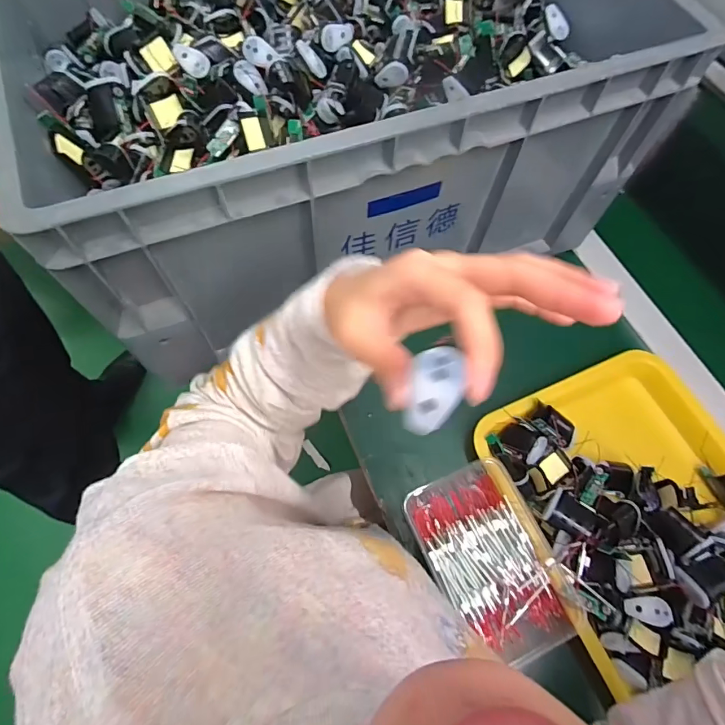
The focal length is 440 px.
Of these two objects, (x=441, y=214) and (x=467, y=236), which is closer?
(x=441, y=214)

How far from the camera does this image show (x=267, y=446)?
1.137 ft

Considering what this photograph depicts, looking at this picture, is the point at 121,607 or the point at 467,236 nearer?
the point at 121,607

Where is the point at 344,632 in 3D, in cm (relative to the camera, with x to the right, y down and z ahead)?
(-0.9, 13.4, 21.9)

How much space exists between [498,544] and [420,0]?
0.649m

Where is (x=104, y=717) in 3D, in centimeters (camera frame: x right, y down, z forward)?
(-9.0, 12.3, 15.4)

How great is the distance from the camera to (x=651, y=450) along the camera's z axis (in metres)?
0.528

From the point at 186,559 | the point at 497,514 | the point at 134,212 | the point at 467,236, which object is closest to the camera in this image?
the point at 186,559

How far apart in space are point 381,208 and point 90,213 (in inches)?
9.05

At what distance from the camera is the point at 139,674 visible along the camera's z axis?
163 millimetres

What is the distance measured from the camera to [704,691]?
282mm

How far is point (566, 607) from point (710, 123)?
0.955 metres

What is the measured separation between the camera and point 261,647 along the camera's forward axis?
18.8 centimetres

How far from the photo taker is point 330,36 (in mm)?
446

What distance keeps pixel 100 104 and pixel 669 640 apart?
0.719 metres

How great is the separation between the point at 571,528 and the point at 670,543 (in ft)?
0.340

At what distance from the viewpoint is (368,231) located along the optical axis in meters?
0.426

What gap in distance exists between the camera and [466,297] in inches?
7.08

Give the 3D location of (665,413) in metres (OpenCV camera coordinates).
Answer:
(0.355, 0.060, 0.517)

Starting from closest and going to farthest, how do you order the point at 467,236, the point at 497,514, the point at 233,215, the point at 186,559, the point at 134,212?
1. the point at 186,559
2. the point at 134,212
3. the point at 233,215
4. the point at 497,514
5. the point at 467,236

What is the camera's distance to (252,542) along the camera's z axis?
229 mm

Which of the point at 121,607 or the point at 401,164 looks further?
the point at 401,164

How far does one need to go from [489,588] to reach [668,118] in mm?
489
